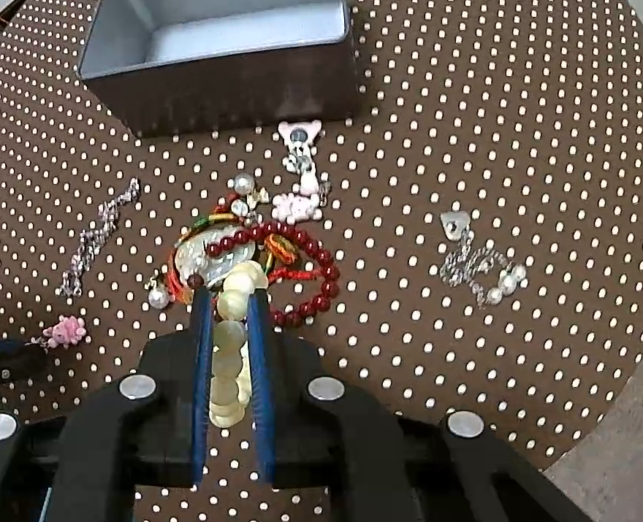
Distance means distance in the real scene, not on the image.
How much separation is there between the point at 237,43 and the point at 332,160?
10.6 cm

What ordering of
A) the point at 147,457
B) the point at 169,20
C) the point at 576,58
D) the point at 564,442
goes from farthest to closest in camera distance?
the point at 169,20
the point at 576,58
the point at 564,442
the point at 147,457

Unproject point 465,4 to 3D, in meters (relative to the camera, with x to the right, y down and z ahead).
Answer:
(0.106, -0.165, 0.258)

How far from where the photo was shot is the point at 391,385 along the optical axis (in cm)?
20.8

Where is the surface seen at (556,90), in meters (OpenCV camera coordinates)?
(0.149, -0.095, 0.236)

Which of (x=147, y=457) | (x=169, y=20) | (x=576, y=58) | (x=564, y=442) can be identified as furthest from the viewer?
(x=169, y=20)

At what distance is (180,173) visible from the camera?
0.805ft

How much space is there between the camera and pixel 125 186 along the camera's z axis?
248mm

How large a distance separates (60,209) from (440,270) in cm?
22.8

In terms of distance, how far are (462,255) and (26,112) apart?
0.315 m

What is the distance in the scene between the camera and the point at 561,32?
0.801 feet

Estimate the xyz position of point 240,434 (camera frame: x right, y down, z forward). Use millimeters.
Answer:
(-36, 86, 208)

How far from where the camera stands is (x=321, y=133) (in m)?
0.245

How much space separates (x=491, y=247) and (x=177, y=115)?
184mm

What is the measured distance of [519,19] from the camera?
0.250 metres

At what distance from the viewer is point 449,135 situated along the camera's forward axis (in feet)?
0.775

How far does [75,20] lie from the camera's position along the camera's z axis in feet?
0.969

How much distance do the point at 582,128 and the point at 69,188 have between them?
0.320m

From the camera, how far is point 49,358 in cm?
22.4

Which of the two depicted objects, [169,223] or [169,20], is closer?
[169,223]

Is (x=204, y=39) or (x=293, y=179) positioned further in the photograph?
(x=204, y=39)

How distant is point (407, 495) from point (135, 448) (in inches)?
1.75

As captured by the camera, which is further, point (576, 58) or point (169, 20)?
point (169, 20)
